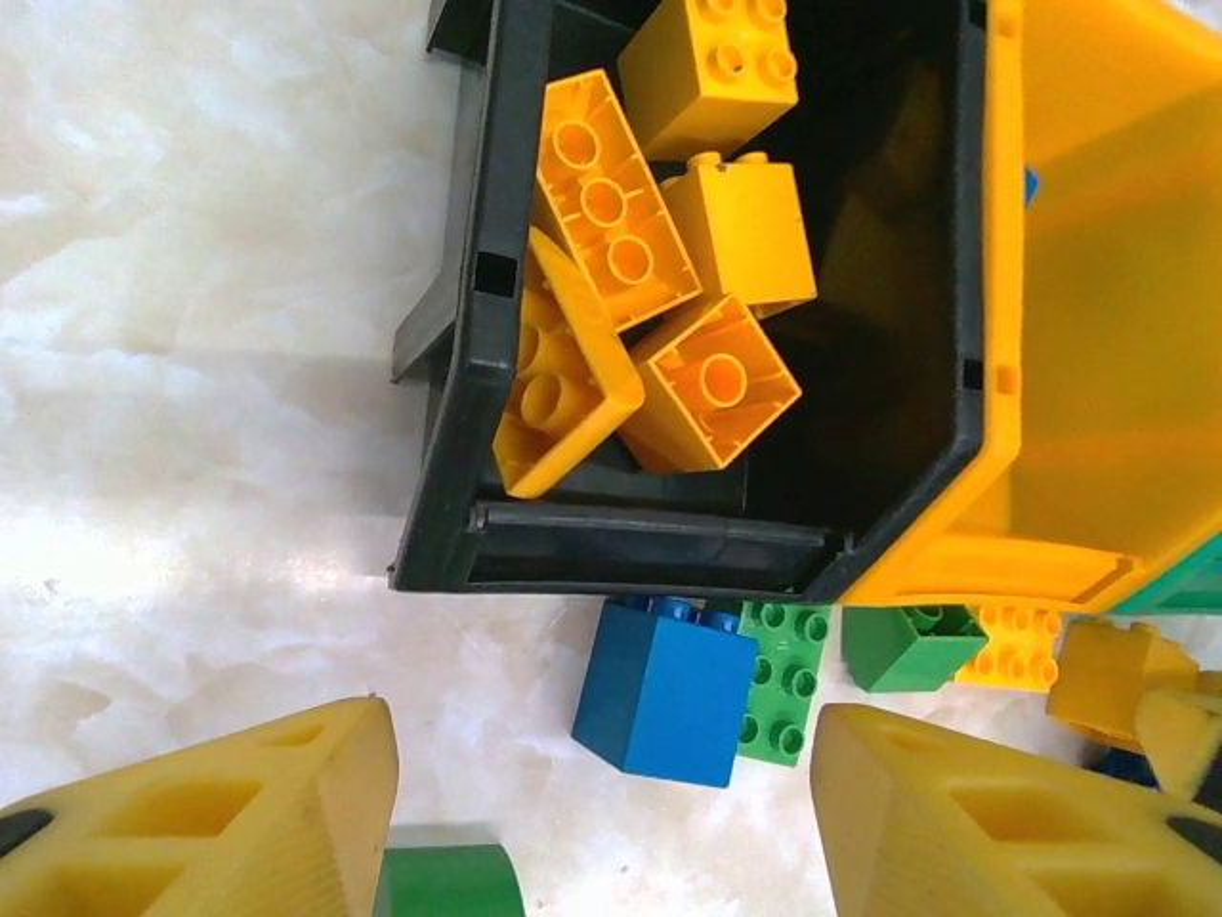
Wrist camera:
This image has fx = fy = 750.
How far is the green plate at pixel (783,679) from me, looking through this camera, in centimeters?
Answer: ~21.4 centimeters
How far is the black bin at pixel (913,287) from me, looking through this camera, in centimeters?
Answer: ~18.1 centimeters
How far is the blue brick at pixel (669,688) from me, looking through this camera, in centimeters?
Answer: ~18.5 centimeters
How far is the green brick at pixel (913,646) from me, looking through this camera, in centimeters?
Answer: ~22.4 centimeters
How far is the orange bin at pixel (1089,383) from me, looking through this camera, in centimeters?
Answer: ~26.0 centimeters
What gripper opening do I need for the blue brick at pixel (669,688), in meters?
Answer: ~0.043 meters
